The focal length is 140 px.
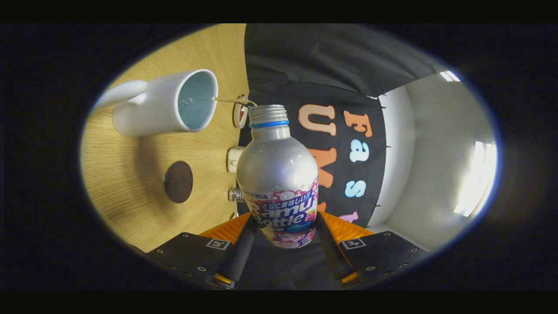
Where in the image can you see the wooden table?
(130,183)

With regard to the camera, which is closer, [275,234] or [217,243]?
[217,243]

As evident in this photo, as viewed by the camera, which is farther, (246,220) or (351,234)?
(246,220)

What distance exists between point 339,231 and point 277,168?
0.259ft

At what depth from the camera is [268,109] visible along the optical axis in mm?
91

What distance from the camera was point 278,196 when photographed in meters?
0.093

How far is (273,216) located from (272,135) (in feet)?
0.237

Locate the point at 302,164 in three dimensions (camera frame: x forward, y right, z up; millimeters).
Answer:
(96, 13, -4)

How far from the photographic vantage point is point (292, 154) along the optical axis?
0.311ft

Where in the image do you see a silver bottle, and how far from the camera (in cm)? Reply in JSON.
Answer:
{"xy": [277, 168], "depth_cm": 9.0}

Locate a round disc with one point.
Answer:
[240, 115]

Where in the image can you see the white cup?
(163, 103)

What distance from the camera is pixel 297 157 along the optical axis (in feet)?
0.314

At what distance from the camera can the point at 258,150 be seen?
96 mm

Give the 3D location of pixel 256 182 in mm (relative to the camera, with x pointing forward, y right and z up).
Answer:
(92, -18, -18)

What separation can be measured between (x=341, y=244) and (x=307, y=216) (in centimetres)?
4.4

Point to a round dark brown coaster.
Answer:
[178,182]

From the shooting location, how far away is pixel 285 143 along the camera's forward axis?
3.85 inches

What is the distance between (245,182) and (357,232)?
0.330 ft

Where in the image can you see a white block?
(235, 159)

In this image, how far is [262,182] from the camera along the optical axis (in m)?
0.090

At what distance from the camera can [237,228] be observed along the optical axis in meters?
0.103
